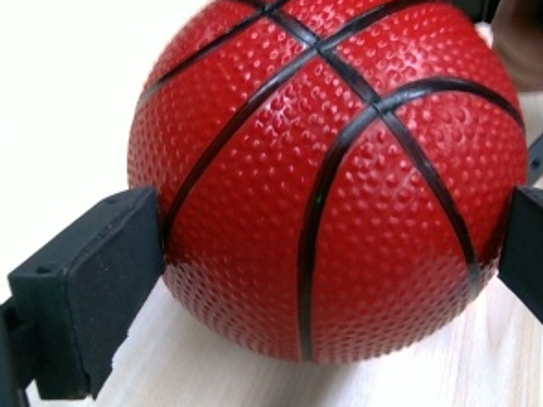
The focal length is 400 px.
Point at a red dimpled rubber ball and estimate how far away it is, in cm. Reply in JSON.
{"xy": [328, 142], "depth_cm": 7.7}
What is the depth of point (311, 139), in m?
0.077
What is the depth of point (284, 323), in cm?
8.9
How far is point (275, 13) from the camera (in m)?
0.085
